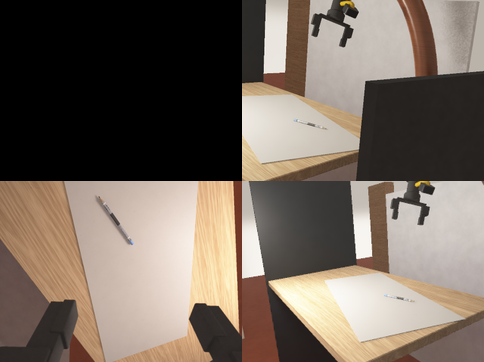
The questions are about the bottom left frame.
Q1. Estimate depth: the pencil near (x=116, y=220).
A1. I'd estimate 33.2 cm.

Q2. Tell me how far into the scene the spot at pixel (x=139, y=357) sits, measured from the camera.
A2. 52.4 cm or so.

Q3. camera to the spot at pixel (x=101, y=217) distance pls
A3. About 32.7 cm from the camera.

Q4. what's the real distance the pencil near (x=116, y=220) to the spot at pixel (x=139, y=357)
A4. Around 45.1 cm.

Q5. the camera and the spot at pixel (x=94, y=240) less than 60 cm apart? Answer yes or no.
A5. Yes.

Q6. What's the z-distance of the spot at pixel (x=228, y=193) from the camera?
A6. The depth is 39.3 cm.

